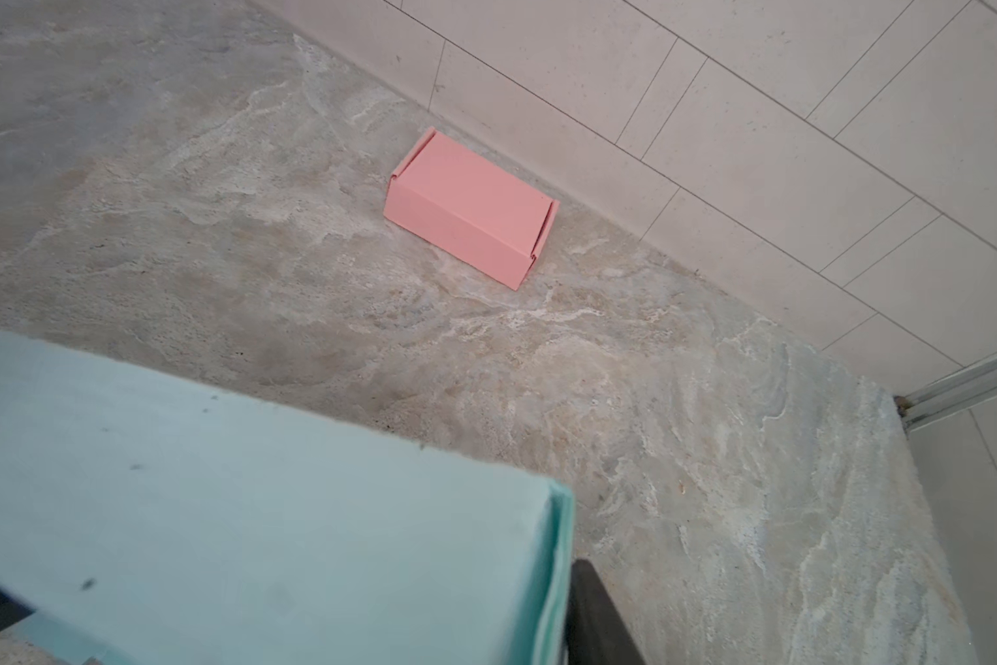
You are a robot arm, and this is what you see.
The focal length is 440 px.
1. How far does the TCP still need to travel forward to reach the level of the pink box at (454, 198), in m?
Around 0.371 m.
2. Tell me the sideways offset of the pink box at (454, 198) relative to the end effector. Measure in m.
0.050 m to the left.
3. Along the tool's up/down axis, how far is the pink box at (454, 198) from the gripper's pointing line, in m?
0.007 m up.
